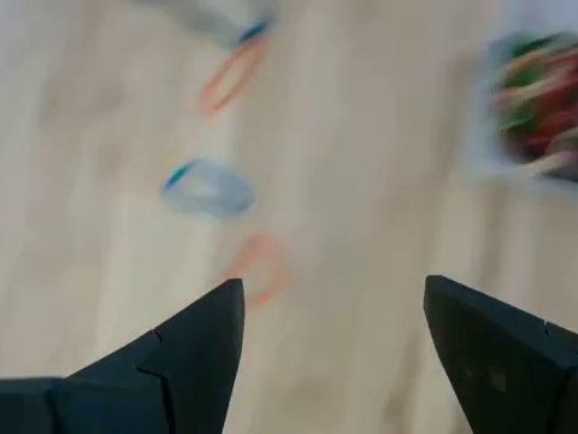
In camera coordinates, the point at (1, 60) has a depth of 377 mm.
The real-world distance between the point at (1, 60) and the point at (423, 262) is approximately 439 mm.
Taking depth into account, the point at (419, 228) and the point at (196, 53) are 261 mm apart.
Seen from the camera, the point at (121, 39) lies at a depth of 372 mm.
